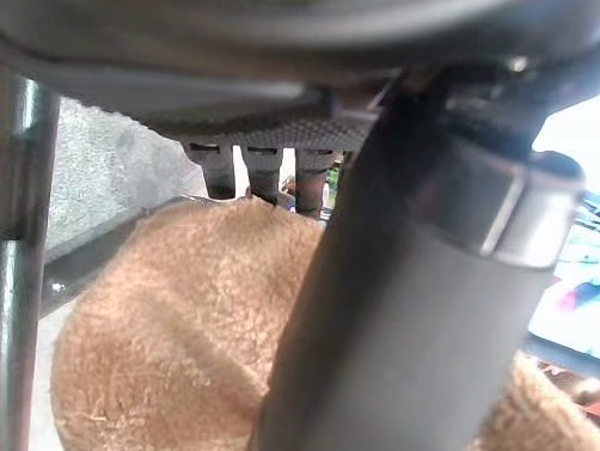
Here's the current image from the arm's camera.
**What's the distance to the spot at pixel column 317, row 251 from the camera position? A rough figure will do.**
76 mm

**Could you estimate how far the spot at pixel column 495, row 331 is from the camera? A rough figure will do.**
63 mm

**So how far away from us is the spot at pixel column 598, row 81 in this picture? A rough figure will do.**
55 mm

